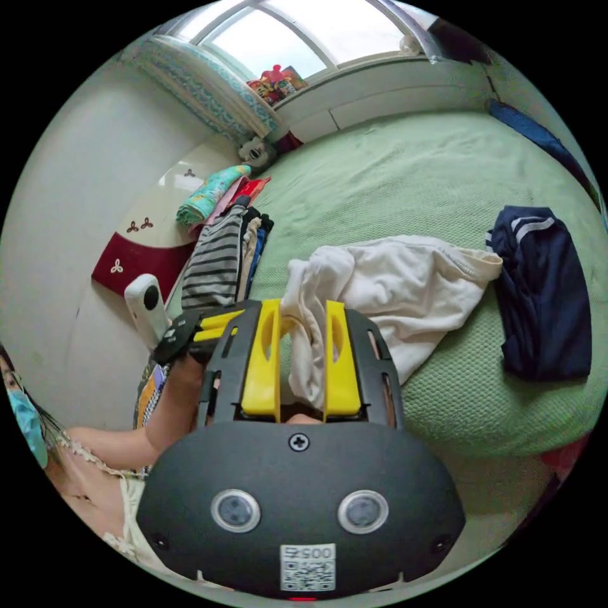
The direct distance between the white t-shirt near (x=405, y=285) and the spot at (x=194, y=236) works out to 1281 mm.
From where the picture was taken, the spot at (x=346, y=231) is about 412 mm away.
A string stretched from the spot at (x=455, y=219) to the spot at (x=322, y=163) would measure 744 mm.
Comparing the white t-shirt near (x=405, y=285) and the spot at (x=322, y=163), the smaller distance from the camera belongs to the white t-shirt near (x=405, y=285).
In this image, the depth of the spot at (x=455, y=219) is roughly 249 mm.
